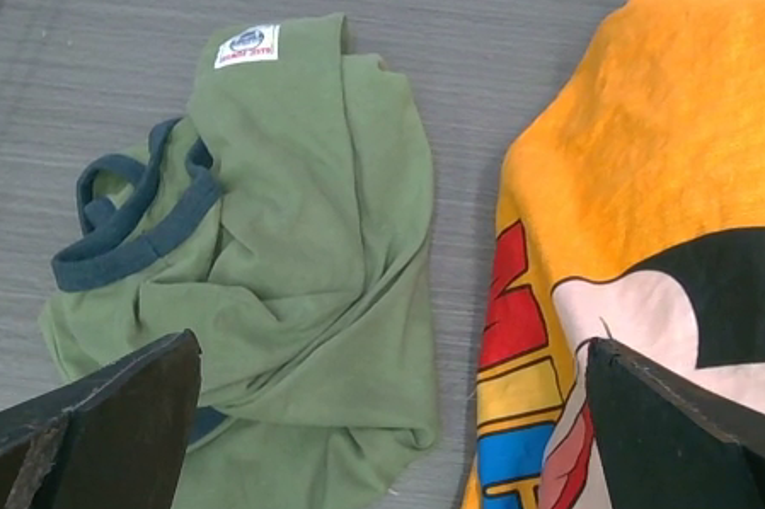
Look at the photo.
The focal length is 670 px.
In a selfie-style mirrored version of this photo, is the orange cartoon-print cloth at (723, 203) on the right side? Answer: no
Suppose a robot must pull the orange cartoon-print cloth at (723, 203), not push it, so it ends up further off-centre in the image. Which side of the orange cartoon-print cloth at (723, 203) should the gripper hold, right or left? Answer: right
